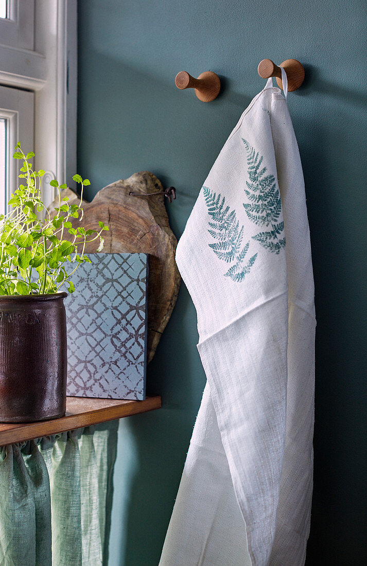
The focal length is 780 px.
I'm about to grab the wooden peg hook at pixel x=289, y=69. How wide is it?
0.041 m
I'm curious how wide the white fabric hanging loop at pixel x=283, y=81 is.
0.028 m
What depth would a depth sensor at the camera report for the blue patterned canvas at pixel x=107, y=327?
1.215 m
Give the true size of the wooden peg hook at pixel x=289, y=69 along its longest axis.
0.064 m
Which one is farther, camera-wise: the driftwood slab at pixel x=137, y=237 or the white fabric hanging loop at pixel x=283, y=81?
The driftwood slab
